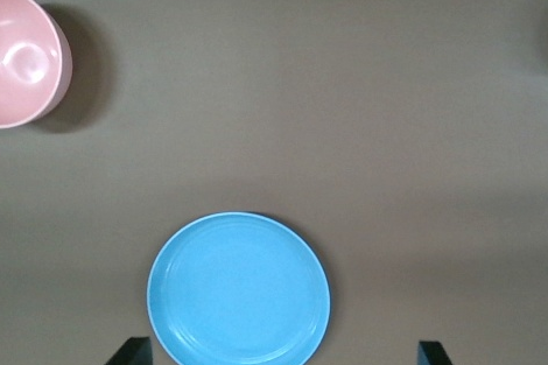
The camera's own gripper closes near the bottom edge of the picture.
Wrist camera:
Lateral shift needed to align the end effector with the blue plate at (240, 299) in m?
0.074 m left
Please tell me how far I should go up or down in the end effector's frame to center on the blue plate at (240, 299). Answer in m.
0.106 m down
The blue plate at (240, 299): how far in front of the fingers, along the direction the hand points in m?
0.335 m
